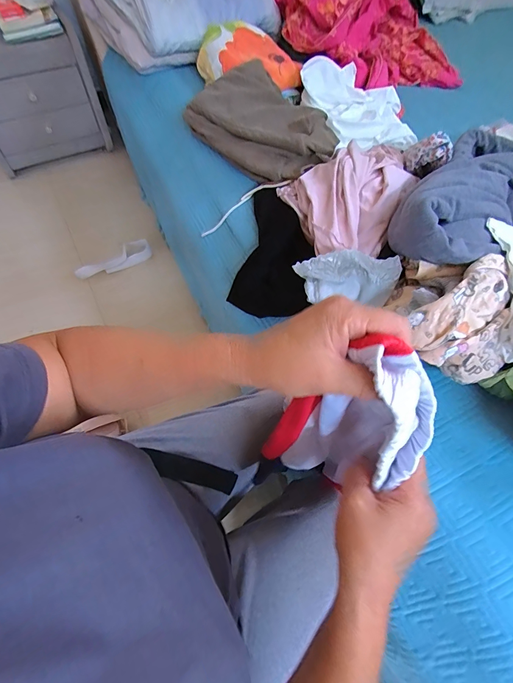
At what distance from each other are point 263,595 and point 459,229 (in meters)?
0.641

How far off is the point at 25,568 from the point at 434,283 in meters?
0.636

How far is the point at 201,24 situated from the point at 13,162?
0.966 metres

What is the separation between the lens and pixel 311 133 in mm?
769

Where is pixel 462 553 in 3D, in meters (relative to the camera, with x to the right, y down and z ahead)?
(0.299, 0.306, 0.497)

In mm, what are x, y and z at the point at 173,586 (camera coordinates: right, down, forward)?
(-63, 186, 260)

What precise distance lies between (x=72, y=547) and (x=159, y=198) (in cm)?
139.2

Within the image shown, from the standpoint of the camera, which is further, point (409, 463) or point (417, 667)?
point (417, 667)

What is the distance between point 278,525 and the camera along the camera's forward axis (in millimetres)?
482

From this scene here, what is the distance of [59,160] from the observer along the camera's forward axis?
156.5 centimetres

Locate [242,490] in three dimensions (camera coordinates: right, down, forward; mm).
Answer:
(-23, 236, 543)

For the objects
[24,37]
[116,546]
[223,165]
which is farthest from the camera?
[24,37]

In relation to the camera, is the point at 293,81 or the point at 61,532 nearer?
the point at 61,532

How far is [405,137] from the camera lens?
945mm

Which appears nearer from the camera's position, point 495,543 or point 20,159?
point 495,543

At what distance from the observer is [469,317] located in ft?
1.759

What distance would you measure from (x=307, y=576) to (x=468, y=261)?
52.8 cm

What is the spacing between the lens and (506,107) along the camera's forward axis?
3.747 ft

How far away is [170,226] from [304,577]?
1.263 metres

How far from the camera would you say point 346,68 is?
1.007 meters

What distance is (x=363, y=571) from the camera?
0.865 feet

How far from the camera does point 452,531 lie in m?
0.509

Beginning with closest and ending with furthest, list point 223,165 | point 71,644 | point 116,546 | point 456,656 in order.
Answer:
point 71,644 < point 116,546 < point 456,656 < point 223,165
